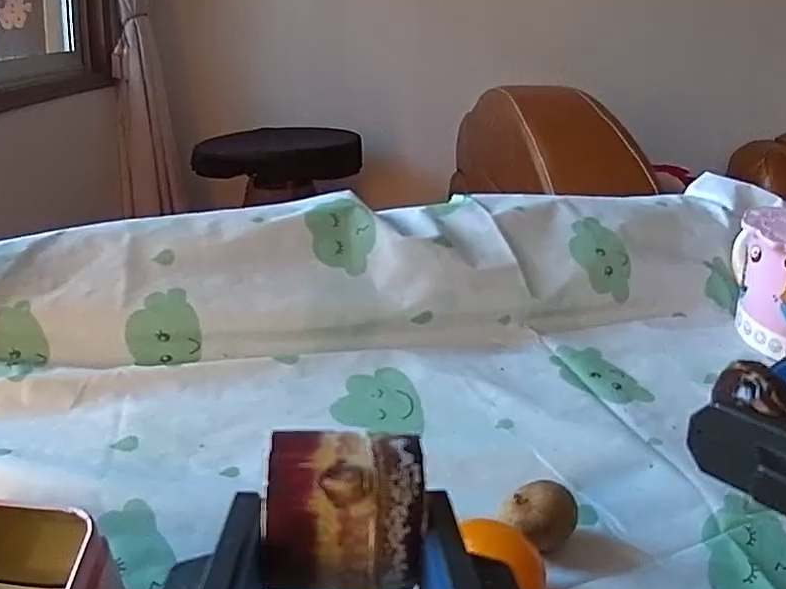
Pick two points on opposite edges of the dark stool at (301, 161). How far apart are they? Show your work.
Actual span ≈ 56.2 cm
Opposite edges: (195, 172), (361, 155)
Span in the image = √((361 − 195)² + (172 − 155)²) = 167 px
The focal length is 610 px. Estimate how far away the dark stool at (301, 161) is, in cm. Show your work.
Depth = focal length × actual span / span in the image = 610 × 56.2 / 167 = 205.3 cm
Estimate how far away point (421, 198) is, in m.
2.44
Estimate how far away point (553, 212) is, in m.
0.40
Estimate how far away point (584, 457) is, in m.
0.25
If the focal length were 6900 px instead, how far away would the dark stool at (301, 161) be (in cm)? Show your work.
Depth = focal length × actual span / span in the image = 6900 × 56.2 / 167 = 2322.0 cm
